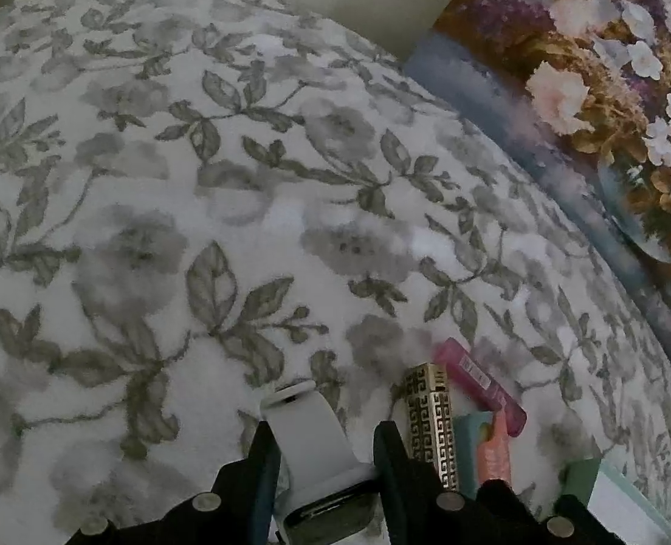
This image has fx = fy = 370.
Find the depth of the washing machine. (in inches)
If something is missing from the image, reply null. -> null
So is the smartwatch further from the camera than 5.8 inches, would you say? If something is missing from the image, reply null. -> No.
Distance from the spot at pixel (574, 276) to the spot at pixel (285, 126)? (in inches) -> 11.9 inches.
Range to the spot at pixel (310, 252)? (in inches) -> 8.6 inches.
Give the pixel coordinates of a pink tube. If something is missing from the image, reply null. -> (480, 387)
